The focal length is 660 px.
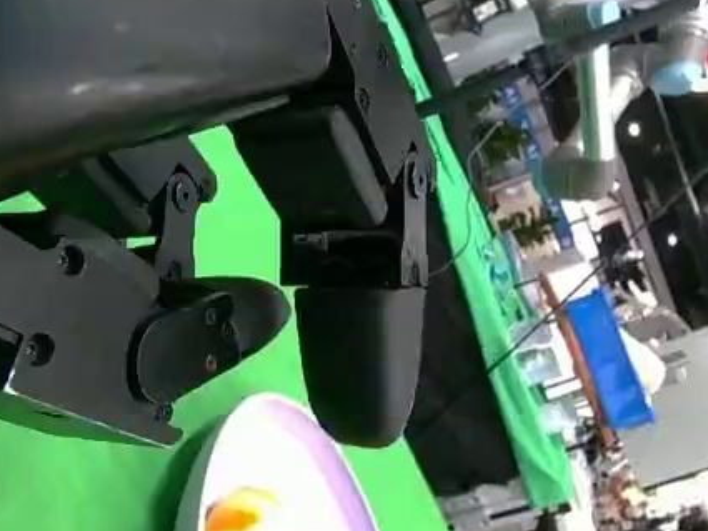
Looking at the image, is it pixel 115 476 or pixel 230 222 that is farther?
pixel 230 222

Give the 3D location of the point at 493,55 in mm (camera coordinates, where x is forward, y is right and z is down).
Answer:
(1639, 349, -528)

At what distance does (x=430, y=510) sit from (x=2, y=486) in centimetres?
48.5

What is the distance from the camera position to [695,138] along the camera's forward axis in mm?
6068

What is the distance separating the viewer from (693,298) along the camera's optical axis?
6.293m

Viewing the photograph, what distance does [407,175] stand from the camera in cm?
15.2

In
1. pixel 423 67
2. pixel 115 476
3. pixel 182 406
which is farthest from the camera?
pixel 423 67

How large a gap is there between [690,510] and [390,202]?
592.7 centimetres

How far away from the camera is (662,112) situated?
236.84 inches

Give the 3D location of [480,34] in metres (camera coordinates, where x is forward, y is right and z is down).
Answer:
(1.614, 0.312, -0.575)

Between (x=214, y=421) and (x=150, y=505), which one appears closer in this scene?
(x=150, y=505)

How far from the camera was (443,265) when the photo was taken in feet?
3.263

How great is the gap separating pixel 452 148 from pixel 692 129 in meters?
5.812

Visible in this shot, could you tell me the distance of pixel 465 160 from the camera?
4.059ft

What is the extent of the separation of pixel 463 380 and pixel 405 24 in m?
0.671

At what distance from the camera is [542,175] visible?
5.770 feet

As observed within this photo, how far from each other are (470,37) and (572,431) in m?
0.990

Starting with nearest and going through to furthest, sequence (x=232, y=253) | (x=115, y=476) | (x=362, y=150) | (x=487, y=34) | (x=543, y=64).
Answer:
(x=362, y=150) < (x=115, y=476) < (x=232, y=253) < (x=543, y=64) < (x=487, y=34)

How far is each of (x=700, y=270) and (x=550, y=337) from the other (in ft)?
19.572

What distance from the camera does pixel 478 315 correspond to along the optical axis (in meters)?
1.010

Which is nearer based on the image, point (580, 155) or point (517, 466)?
point (517, 466)

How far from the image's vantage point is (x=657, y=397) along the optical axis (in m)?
1.537

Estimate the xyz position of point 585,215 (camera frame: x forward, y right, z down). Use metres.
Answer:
(6.186, 2.170, -0.474)
